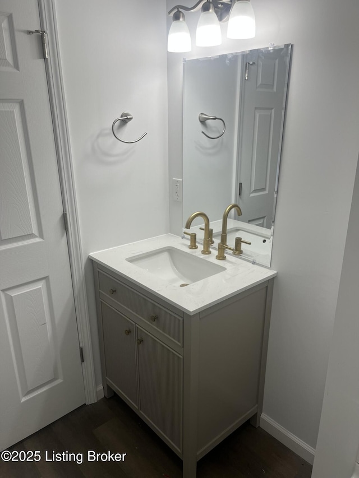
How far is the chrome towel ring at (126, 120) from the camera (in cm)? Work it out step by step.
Edge pixels: (116, 118), (137, 142)
Real span ~ 16.3 cm
Span in the image = sqrt((137 - 116)**2 + (142 - 118)**2) = 32 px
Focal length ~ 350 px
Distance = focal length * real span / span in the image = 350 * 16.3 / 32 = 178.3 cm
